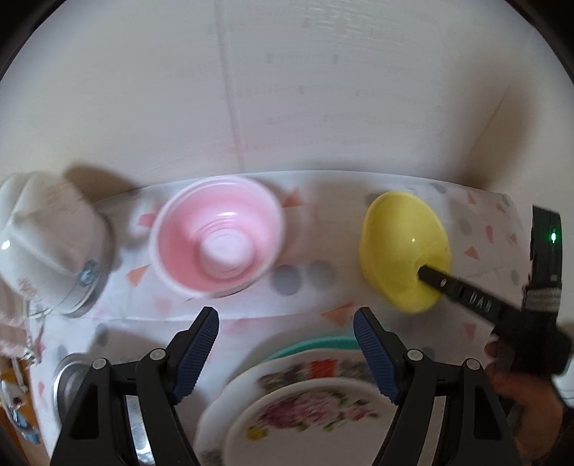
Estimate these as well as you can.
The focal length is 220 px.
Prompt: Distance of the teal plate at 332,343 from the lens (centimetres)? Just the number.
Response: 17.7

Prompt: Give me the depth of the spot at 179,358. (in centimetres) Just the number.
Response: 6.9

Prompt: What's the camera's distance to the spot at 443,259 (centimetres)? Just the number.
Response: 19.2

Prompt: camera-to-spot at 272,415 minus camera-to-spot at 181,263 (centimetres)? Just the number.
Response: -5.1

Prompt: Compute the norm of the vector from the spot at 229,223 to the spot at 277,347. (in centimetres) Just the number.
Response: 13.8

